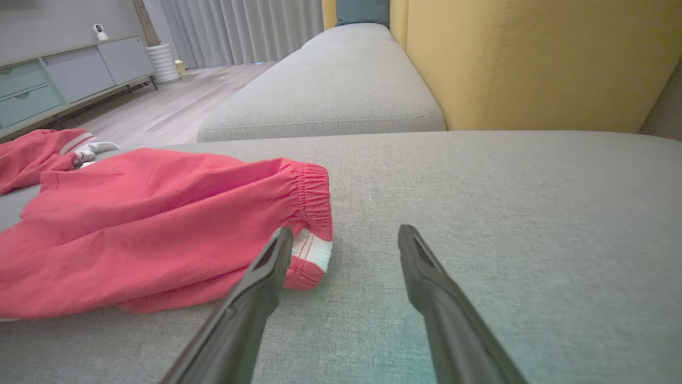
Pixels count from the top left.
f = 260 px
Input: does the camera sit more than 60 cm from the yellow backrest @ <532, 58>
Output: No
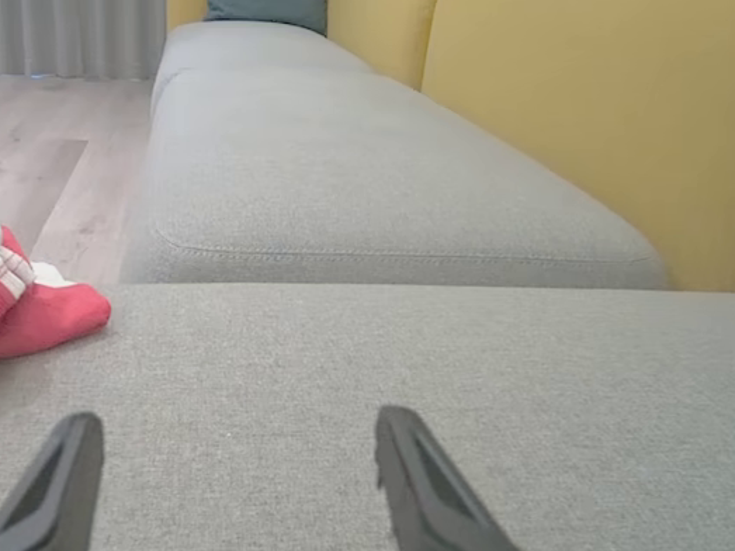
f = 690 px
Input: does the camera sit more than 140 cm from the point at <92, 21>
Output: Yes
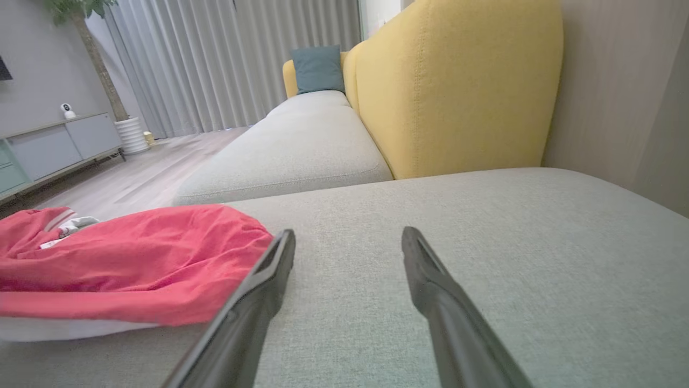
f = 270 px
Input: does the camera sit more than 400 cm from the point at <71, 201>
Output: No
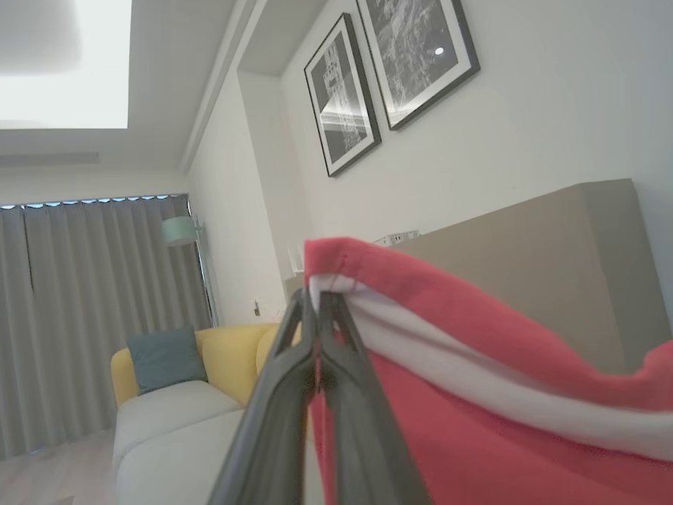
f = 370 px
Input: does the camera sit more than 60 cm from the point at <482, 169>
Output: Yes
